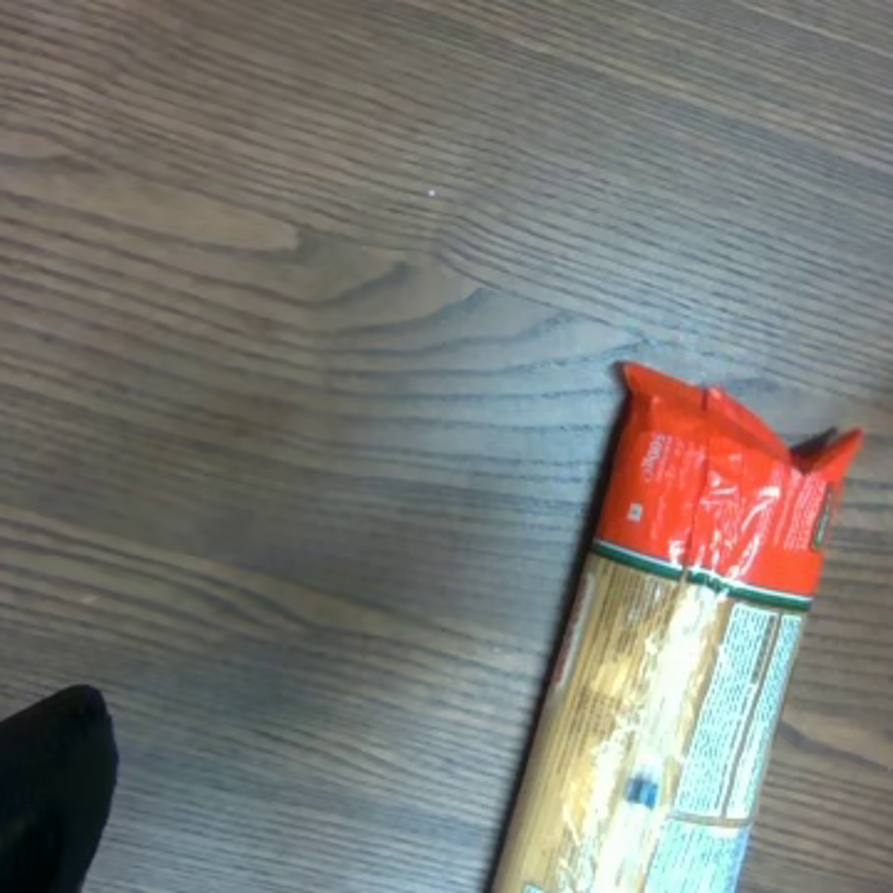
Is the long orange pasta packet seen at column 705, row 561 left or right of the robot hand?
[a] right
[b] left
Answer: [a]
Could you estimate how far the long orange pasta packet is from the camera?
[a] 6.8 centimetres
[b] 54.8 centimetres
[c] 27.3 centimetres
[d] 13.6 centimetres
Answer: [c]
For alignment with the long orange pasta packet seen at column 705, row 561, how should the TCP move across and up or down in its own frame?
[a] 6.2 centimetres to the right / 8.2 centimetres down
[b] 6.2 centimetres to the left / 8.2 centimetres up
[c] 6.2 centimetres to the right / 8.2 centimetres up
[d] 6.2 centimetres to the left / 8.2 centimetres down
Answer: [a]
